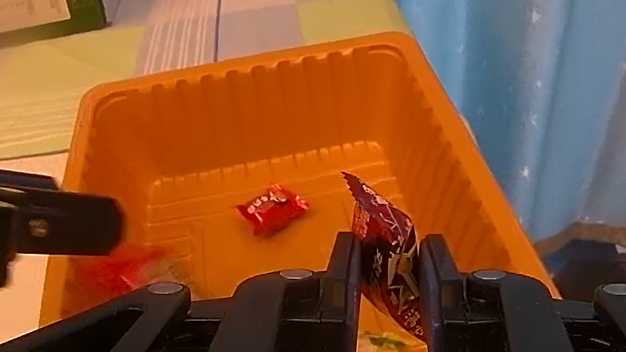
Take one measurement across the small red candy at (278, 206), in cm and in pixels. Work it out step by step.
Actual span ≈ 3.4 cm
Edge pixels: (248, 225), (298, 194)
Span in the image = √((298 - 248)² + (225 - 194)²) = 59 px
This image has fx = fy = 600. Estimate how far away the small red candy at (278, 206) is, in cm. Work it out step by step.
Depth = focal length · actual span / span in the image = 600 · 3.4 / 59 = 34.6 cm
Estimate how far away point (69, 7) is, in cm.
51.5
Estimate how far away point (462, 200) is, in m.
0.285
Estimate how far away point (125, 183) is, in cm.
34.1
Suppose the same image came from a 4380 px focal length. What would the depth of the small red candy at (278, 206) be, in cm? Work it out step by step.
Depth = focal length · actual span / span in the image = 4380 · 3.4 / 59 = 252.4 cm
